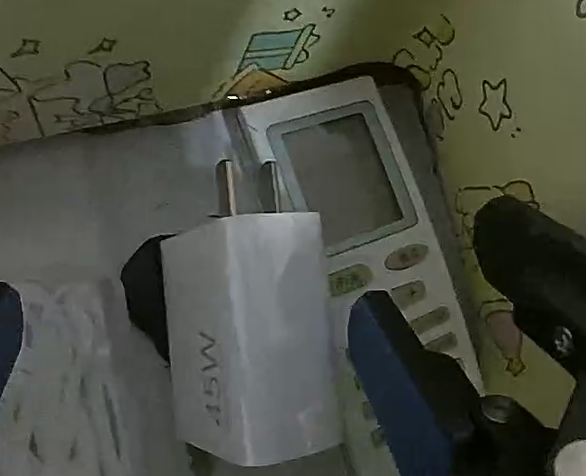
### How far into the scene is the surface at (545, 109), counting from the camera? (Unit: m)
roughly 0.119m

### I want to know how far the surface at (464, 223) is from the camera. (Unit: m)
roughly 0.163m

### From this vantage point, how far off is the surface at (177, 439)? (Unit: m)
roughly 0.155m

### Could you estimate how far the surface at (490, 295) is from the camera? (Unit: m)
roughly 0.157m

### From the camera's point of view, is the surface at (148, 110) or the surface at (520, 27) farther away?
the surface at (148, 110)

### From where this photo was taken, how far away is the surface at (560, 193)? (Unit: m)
roughly 0.121m

